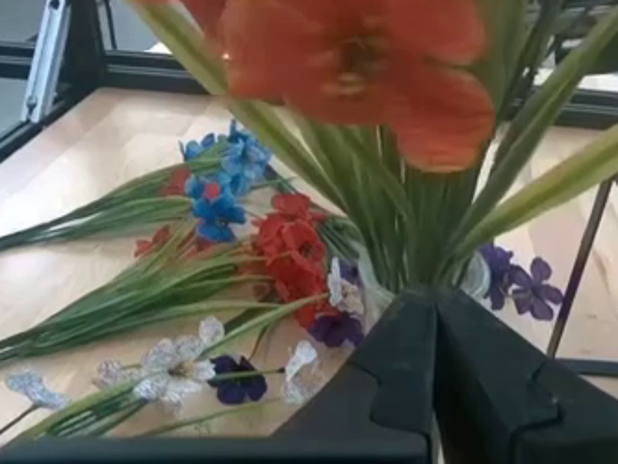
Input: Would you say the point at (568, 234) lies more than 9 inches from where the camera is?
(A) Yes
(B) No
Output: A
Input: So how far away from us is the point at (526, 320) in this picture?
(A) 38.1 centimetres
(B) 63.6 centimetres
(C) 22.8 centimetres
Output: A
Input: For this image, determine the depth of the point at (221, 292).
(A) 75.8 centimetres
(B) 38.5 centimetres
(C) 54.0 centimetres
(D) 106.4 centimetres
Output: B
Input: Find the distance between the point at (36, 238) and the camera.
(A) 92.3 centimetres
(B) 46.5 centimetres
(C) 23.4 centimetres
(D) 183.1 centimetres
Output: B
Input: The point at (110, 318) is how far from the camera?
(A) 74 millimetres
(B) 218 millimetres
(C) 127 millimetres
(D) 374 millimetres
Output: D
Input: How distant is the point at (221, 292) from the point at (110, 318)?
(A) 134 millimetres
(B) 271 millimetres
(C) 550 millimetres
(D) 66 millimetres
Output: D
